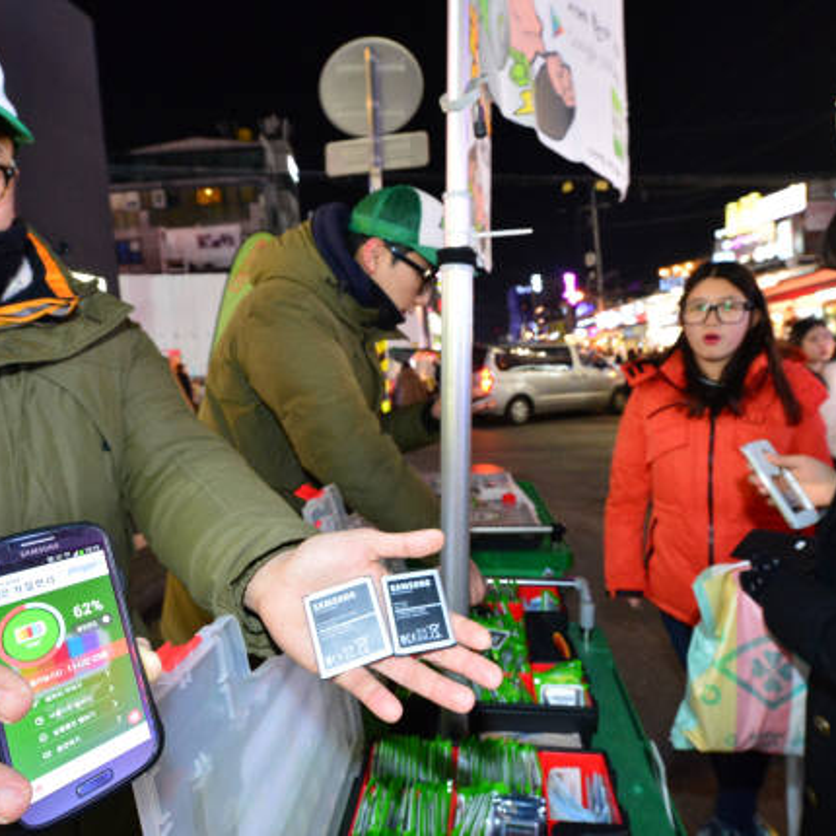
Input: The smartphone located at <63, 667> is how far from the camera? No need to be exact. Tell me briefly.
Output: The camera is 33 cm from the smartphone located at <63, 667>.
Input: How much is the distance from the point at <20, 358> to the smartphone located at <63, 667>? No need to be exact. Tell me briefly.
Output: About 21 cm, straight-line.
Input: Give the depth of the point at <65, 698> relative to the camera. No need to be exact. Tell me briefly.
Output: About 32 cm.
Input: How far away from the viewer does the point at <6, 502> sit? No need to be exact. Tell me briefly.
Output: Around 44 cm.
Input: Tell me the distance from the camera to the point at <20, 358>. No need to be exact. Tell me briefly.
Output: Somewhere near 45 cm.
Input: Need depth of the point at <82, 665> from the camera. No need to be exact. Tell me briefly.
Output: The depth is 34 cm.
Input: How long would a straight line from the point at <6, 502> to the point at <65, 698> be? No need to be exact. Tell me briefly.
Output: Best guess: 17 cm.
